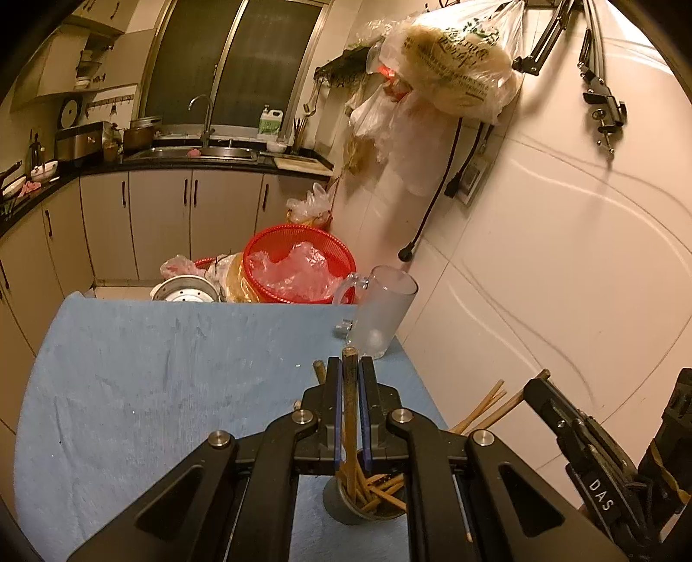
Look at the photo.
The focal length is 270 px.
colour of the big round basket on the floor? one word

Red

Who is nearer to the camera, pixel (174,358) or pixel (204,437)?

pixel (204,437)

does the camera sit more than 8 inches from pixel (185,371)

Yes

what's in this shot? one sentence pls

A gripper holds a wooden stick above a cup of similar sticks, with a kitchen counter, sink and window in the background.

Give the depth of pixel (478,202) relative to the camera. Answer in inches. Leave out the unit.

17.9

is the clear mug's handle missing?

No, it has a handle.

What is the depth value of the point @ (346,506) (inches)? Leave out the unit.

7.4

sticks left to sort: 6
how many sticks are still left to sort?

There are 6 sticks left to sort.

